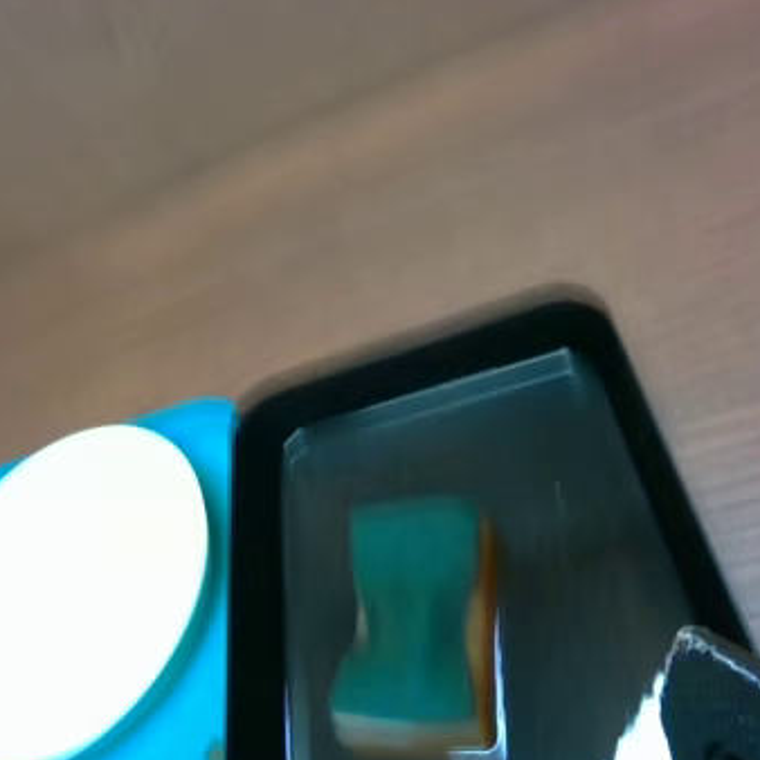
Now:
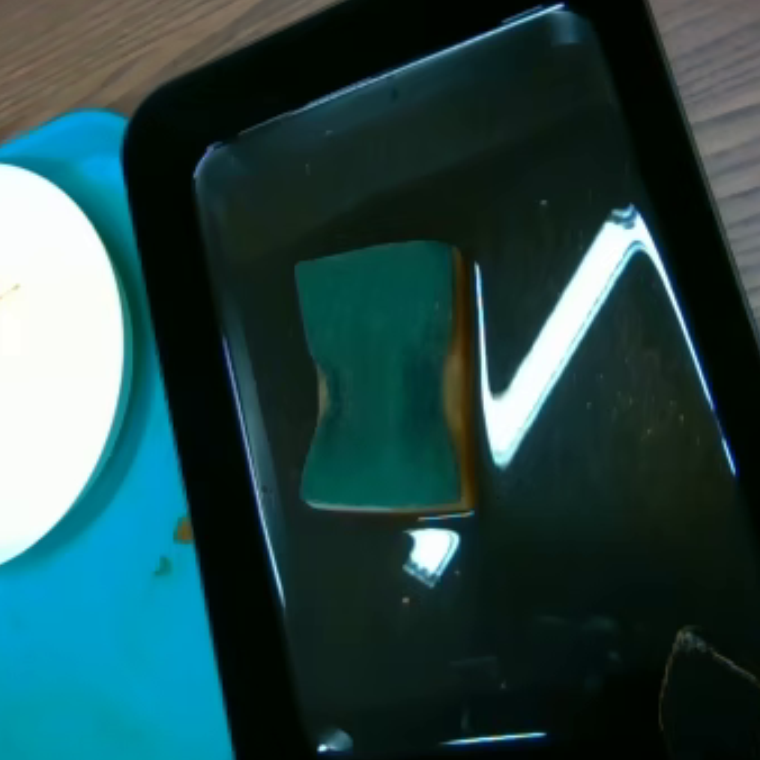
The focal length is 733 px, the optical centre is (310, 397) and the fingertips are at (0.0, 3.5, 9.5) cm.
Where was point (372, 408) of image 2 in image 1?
[402, 633]
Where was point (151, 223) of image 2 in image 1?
[246, 472]
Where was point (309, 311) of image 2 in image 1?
[357, 546]
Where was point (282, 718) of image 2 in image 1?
out of view
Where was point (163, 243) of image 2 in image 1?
[252, 486]
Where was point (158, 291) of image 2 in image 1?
[238, 519]
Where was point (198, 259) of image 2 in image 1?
[276, 508]
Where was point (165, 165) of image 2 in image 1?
[266, 433]
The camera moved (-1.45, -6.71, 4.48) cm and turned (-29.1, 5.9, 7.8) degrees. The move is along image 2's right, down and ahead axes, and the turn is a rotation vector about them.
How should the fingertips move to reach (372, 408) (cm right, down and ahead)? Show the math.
In image 1: (402, 633)
Lens distortion: small
With the camera's turn undone = (402, 633) rotated by (29.1, -5.9, -7.8) degrees = (328, 243)
Shift in y = 243 - 408 = -165 px
Pixels from centre = 243 - 397 = -154 px
Depth = (focal length * move down - pixels from centre * move ahead) / shift = (733 * (-6.71) - (-154) * 4.48) / (-165) = (-4918.43 - (-689.92)) / (-165) = -4228.51 / (-165) = 25.6 cm
Right of the camera = (x - centre x) * depth / focal length = (372 - 310) * 25.6 / 733 = 2.2 cm
Down from the camera = (y - centre y) * depth / focal length = (408 - 397) * 25.6 / 733 = 0.4 cm
Offset = (right, down, depth) - fingertips = (2.2, 0.4, 25.6) - (0.0, 3.5, 9.5) = (2.2, -3.1, 16.1) cm
Between the fingers? no
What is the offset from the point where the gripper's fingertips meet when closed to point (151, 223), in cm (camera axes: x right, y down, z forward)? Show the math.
In image 1: (246, 472)
Lens distortion: small
With the camera's turn undone = (246, 472) rotated by (29.1, -5.9, -7.8) degrees = (144, 96)
Shift in y = 96 - 223 = -127 px
Pixels from centre = 96 - 397 = -301 px
Depth = (focal length * move down - pixels from centre * move ahead) / shift = (733 * (-6.71) - (-301) * 4.48) / (-127) = (-4918.43 - (-1348.48)) / (-127) = -3569.95 / (-127) = 28.1 cm
Right of the camera = (x - centre x) * depth / focal length = (151 - 310) * 28.1 / 733 = -6.1 cm
Down from the camera = (y - centre y) * depth / focal length = (223 - 397) * 28.1 / 733 = -6.7 cm
Offset = (right, down, depth) - fingertips = (-6.1, -6.7, 28.1) - (0.0, 3.5, 9.5) = (-6.1, -10.2, 18.6) cm
Between the fingers? no
